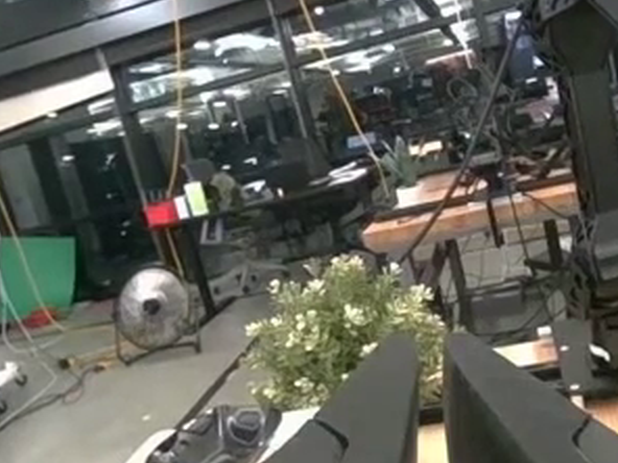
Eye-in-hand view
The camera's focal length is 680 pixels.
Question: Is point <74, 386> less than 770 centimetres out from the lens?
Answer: Yes

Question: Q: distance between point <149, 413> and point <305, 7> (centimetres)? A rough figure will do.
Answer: Approx. 287 centimetres

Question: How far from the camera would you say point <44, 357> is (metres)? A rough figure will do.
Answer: Approx. 4.79 metres

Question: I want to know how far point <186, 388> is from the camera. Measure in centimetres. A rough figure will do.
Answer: Approx. 365 centimetres

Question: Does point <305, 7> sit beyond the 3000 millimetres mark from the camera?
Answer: Yes

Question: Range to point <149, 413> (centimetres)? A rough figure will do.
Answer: Approx. 344 centimetres

